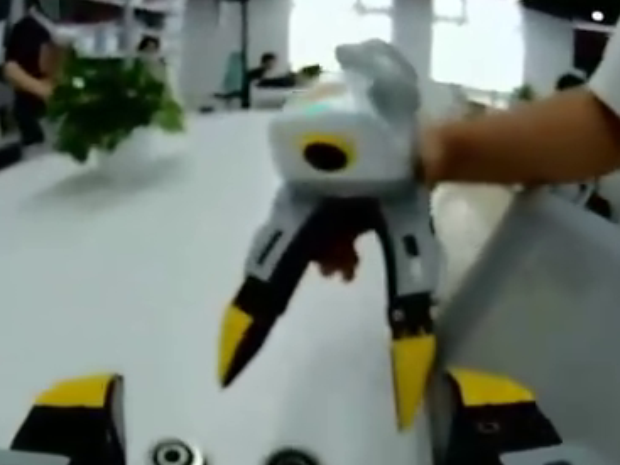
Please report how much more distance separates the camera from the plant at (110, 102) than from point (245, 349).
436 millimetres
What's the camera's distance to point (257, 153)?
1005 millimetres
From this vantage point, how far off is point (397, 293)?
181 millimetres
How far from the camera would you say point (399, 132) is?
178 millimetres
